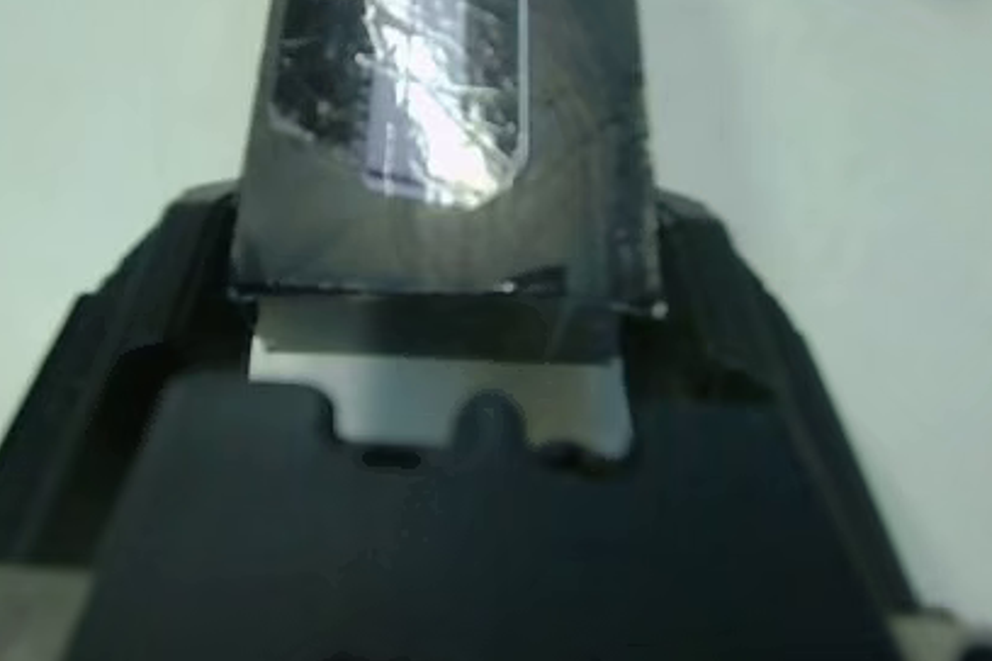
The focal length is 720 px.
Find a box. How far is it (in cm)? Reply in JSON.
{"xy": [451, 171], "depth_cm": 8.8}
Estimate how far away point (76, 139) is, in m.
0.17
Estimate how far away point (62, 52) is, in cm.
17.7
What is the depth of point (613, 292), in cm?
8.2
